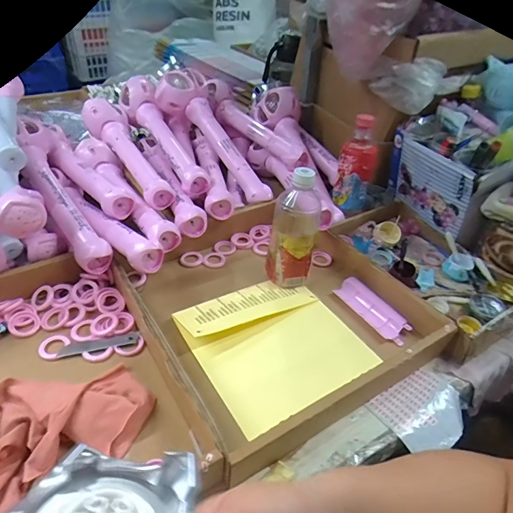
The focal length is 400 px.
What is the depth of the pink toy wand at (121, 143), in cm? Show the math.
Opposite edges: (88, 99), (172, 203)
Physical span ≈ 24.1 cm
Span in the image = √((172 - 88)² + (203 - 99)²) = 134 px
Depth = focal length × physical span / span in the image = 400 × 24.1 / 134 = 71.9 cm
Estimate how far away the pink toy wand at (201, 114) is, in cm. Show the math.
Opposite edges: (162, 76), (273, 194)
Physical span ≈ 31.2 cm
Span in the image = √((273 - 162)² + (194 - 76)²) = 162 px
Depth = focal length × physical span / span in the image = 400 × 31.2 / 162 = 77.0 cm
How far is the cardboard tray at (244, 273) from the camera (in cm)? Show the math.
Opposite edges: (192, 434), (451, 320)
Physical span ≈ 40.9 cm
Span in the image = √((451 - 192)² + (434 - 320)²) = 283 px
Depth = focal length × physical span / span in the image = 400 × 40.9 / 283 = 57.8 cm
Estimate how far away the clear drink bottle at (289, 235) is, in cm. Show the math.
Opposite edges: (306, 167), (284, 288)
Physical span ≈ 18.2 cm
Span in the image = √((306 - 284)² + (288 - 167)²) = 123 px
Depth = focal length × physical span / span in the image = 400 × 18.2 / 123 = 59.2 cm
